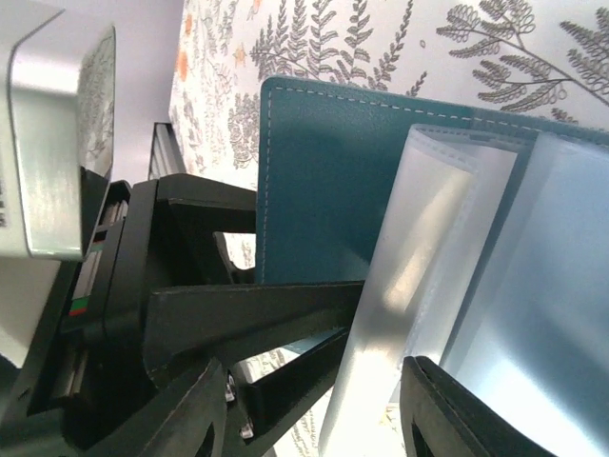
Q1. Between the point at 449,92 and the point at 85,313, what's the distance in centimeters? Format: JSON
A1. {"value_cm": 12.2}

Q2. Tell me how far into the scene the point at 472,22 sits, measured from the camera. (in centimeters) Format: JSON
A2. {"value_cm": 12.0}

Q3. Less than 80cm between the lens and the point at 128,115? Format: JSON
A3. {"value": true}

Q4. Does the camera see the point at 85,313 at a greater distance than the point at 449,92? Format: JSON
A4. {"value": false}

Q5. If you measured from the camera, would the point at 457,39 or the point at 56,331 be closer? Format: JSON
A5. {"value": "point at 56,331"}

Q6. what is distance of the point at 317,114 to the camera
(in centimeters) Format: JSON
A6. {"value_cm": 11.8}

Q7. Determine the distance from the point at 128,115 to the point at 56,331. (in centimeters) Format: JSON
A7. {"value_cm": 46.1}

